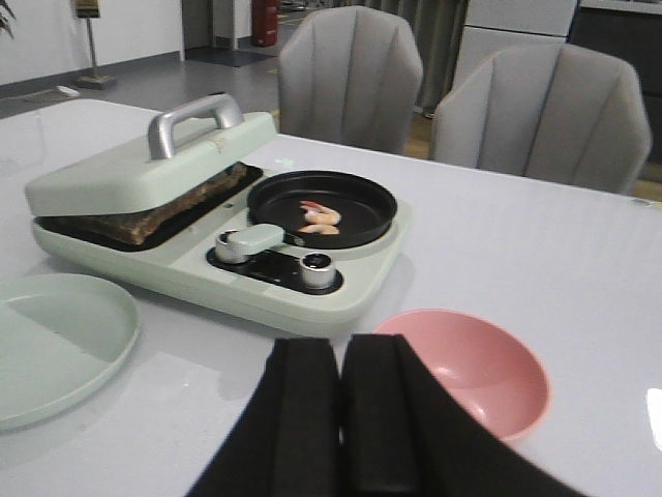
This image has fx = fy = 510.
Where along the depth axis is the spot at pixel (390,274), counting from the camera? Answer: Around 575 mm
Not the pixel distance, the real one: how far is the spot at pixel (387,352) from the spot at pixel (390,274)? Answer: Around 476 mm
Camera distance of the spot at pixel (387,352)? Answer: Around 104 mm
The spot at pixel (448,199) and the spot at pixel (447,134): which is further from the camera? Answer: The spot at pixel (447,134)
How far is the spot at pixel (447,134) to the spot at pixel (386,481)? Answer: Around 1244 mm
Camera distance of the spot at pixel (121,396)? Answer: Around 397 mm
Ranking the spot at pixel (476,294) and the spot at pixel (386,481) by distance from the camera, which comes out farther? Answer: The spot at pixel (476,294)
